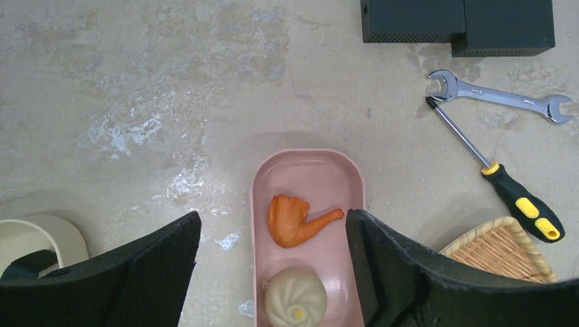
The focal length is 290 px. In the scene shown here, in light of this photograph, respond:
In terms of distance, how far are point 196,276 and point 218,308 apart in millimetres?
39

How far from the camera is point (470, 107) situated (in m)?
0.319

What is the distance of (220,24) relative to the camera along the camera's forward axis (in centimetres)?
29.4

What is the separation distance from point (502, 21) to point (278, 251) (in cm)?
32.8

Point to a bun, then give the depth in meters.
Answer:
(295, 305), 0.252 meters

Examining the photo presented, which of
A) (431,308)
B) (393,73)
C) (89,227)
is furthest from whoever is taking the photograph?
(393,73)

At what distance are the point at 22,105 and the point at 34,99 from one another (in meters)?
0.012

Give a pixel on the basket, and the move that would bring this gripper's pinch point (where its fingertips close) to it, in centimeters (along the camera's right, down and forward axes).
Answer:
(505,249), offset (22.0, 6.0, 14.2)

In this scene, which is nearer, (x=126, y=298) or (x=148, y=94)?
(x=126, y=298)

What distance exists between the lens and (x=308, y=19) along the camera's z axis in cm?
30.3

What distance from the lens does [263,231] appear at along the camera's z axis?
0.935 ft

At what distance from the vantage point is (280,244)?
0.276 meters

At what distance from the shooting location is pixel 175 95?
0.287 m

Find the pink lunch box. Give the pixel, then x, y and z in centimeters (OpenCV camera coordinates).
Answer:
(307, 167), at (1.4, 0.1, 29.4)

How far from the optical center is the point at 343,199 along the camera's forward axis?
0.297 meters

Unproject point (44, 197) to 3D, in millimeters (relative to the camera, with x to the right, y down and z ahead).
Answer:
(-234, 30, 272)

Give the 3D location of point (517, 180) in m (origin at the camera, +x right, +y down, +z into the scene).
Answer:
(0.249, 0.016, 0.323)

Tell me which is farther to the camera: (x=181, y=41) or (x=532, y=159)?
(x=532, y=159)

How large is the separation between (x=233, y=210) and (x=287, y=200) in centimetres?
5.7

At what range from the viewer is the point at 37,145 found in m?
0.273
